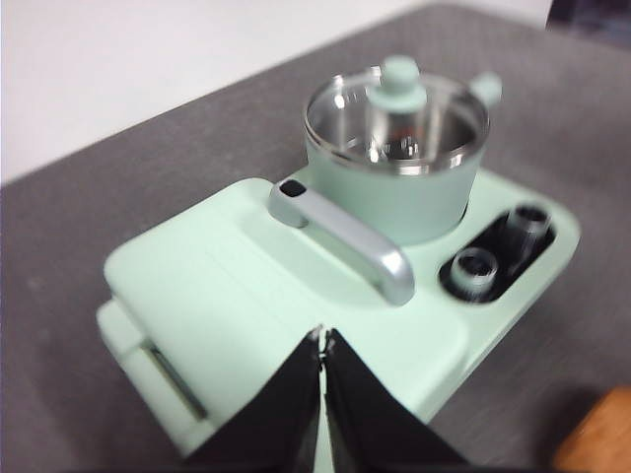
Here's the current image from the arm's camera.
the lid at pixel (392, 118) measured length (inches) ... 6.0
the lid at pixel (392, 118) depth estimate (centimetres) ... 37.3
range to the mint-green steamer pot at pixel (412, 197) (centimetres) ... 35.1
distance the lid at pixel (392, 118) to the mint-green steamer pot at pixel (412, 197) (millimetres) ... 72
